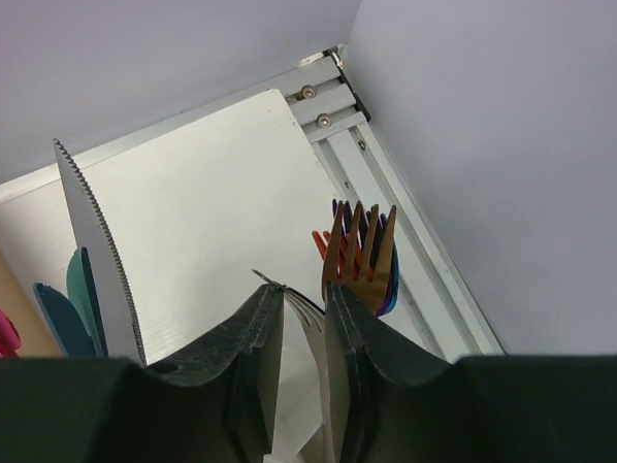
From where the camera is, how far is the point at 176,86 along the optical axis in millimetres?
310

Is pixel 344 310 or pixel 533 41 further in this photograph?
pixel 533 41

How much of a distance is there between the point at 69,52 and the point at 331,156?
203 millimetres

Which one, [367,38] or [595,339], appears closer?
[595,339]

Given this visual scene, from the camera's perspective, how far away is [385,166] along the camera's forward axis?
357mm

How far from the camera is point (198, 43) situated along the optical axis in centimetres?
27.8

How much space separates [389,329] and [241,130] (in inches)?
10.30

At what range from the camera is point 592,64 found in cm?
19.0

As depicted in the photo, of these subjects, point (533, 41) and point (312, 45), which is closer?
point (533, 41)

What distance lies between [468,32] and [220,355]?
0.247m

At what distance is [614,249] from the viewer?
22.1 cm

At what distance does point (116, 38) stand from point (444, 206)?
0.871ft

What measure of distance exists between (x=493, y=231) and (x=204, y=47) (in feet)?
0.812

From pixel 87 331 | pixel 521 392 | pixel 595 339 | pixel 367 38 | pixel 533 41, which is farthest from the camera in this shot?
pixel 367 38

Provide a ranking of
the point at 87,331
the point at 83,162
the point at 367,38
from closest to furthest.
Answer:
the point at 87,331
the point at 83,162
the point at 367,38

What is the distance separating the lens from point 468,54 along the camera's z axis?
0.252 meters

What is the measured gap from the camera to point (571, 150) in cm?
21.9

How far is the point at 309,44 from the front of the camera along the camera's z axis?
1.131 ft

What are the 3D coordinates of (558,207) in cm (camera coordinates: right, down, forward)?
(14.9, -1.4, 24.2)

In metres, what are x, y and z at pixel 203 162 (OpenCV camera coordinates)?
(-0.081, -0.054, 0.315)

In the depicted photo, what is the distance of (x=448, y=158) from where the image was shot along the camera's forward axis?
0.311 metres

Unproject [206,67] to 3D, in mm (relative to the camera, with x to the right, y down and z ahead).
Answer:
(-77, -124, 306)

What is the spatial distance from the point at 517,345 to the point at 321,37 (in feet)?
1.000
